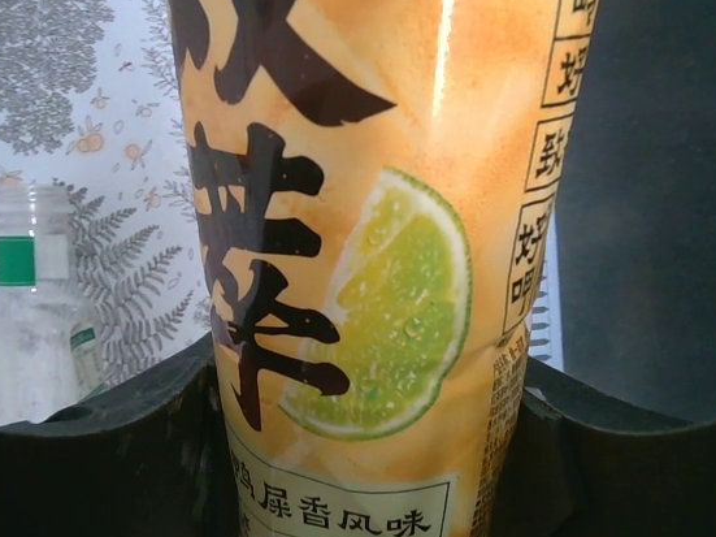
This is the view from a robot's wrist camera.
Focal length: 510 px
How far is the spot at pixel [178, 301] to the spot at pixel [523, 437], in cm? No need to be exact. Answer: About 29 cm.
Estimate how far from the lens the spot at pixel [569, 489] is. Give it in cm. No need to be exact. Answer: About 7 cm.
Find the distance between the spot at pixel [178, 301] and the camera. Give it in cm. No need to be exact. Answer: About 33 cm.
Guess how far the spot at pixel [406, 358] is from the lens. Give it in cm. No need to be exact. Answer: About 6 cm.
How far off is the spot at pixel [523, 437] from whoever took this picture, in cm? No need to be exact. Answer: About 8 cm.
